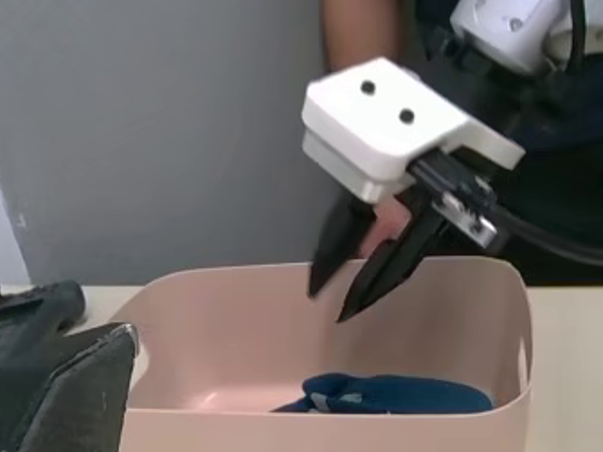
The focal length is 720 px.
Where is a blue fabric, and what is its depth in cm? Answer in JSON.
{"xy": [332, 393], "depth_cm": 38.8}
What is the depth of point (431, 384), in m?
0.389
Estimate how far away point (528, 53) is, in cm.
29.3
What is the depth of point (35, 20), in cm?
72.6
